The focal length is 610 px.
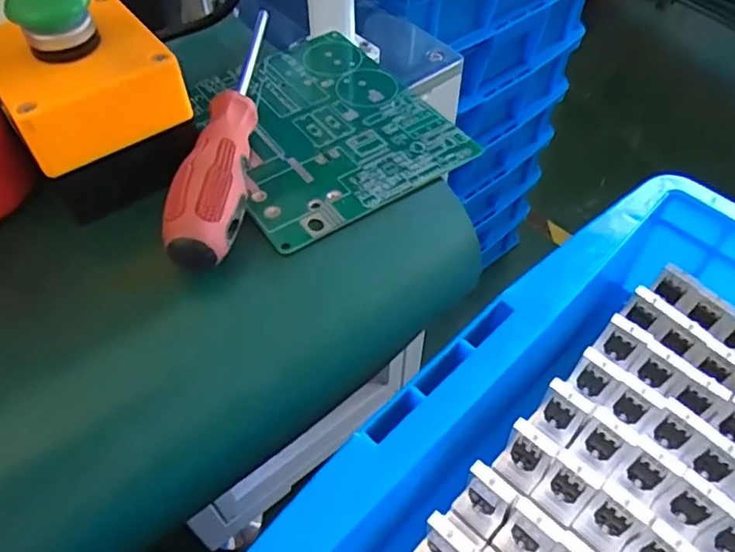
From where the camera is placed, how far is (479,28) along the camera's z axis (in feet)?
2.749

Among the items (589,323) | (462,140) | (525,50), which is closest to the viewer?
(462,140)

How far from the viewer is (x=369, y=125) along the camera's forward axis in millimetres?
334

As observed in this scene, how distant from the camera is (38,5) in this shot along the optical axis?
9.57 inches

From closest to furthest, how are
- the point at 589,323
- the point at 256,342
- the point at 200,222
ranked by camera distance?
the point at 200,222, the point at 256,342, the point at 589,323

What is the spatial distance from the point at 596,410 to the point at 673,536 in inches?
2.73

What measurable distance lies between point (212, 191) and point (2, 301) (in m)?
0.108

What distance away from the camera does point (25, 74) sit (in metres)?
0.265

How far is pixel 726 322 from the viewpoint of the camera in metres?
0.389

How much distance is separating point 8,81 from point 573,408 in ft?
1.065

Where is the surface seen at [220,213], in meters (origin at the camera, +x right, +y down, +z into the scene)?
(-0.062, -0.026, 0.257)

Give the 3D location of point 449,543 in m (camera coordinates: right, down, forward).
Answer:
(0.040, 0.130, 0.297)

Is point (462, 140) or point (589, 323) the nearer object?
point (462, 140)

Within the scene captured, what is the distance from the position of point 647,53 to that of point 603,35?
0.187 meters

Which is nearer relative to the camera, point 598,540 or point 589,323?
point 598,540

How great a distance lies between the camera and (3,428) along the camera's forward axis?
0.794 ft

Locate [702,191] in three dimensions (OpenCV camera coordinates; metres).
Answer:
(0.207, -0.052, 0.376)

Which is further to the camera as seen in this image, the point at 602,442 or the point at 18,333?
the point at 602,442

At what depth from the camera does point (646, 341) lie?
1.199 ft

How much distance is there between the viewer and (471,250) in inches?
12.58

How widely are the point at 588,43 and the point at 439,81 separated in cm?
171.1

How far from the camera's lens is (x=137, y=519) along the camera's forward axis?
10.18 inches

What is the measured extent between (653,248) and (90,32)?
362 millimetres
